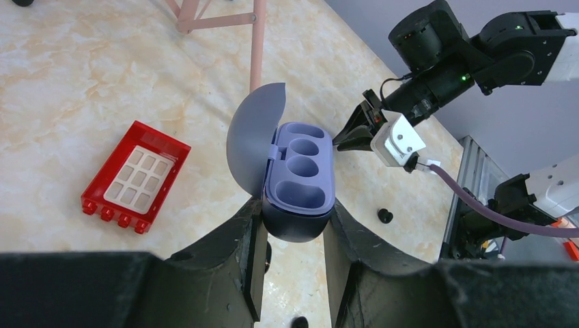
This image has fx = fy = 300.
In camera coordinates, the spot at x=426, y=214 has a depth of 55.5 cm.
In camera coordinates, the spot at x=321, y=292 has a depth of 37.2 cm.
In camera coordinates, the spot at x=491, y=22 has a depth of 35.1 cm.
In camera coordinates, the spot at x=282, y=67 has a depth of 52.9 cm.
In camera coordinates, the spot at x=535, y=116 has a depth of 69.7 cm.
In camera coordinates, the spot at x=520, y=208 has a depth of 48.0 cm.
